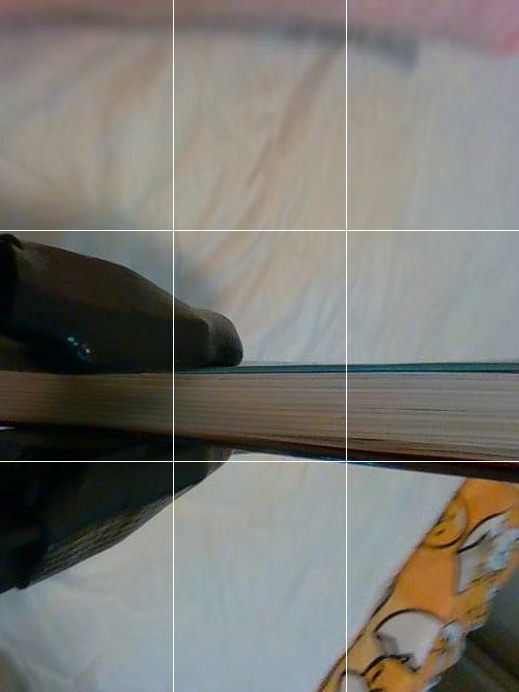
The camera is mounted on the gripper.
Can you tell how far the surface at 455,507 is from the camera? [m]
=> 0.832 metres.
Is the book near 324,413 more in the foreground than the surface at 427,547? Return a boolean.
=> True
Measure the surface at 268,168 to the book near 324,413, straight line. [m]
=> 0.271 metres.
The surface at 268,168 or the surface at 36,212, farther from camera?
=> The surface at 268,168.
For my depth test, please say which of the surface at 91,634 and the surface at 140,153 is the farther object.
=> The surface at 91,634.
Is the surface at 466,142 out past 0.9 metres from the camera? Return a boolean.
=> False
